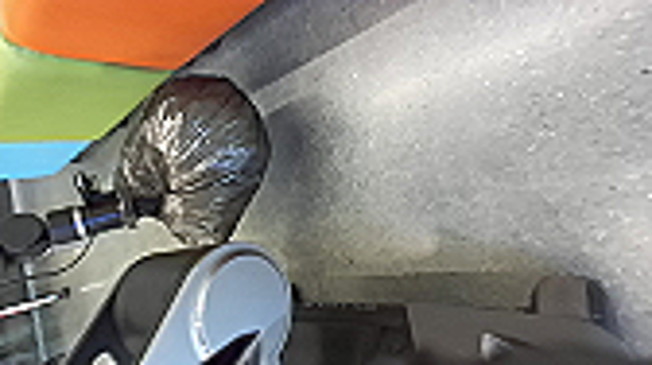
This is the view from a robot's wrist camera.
**Question:** Where in the image can you see the floor?
**Answer:** [436, 145]

**Question:** Judging from the image, how far is the surface at [390, 141] from the surface at [327, 300]?
**Answer:** About 0.377m

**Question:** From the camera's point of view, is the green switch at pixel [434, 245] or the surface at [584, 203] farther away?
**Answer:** No green switch in this image

**Question:** whats closer to the camera the bag at pixel [203, 153] or the surface at [184, 331]
**Answer:** The surface at [184, 331]

